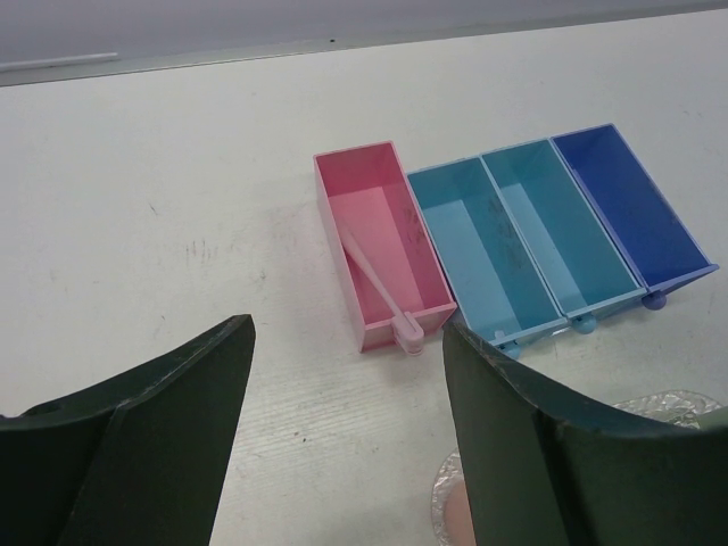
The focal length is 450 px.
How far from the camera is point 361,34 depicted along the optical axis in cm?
57.2

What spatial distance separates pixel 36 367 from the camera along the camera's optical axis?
1.235ft

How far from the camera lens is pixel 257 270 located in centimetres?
42.5

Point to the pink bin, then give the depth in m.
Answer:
(366,182), 0.443 m

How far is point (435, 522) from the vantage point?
349mm

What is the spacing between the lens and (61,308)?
0.40 metres

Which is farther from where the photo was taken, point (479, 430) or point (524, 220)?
point (524, 220)

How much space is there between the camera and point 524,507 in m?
0.07

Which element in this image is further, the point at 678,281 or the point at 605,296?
the point at 605,296

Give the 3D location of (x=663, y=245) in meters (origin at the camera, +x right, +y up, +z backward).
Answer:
(0.283, 0.031, -0.415)

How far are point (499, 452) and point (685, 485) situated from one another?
0.05 metres

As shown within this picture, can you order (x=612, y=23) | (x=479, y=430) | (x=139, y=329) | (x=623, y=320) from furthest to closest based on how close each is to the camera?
(x=612, y=23) → (x=623, y=320) → (x=139, y=329) → (x=479, y=430)

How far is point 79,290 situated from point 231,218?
0.15 meters

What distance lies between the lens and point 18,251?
0.42 meters

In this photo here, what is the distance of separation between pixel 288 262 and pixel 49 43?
1.268 ft

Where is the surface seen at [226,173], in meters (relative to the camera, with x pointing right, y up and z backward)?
(-0.141, 0.109, -0.466)

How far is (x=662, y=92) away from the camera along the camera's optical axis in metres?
0.56

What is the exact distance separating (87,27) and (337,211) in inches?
14.13
